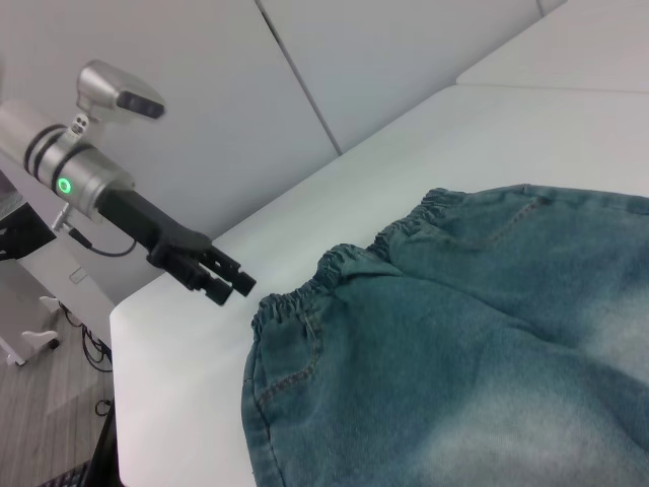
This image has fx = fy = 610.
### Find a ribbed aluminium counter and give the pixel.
I can't spot any ribbed aluminium counter.

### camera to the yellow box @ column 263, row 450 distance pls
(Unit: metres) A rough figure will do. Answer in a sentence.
There isn't a yellow box in this view.

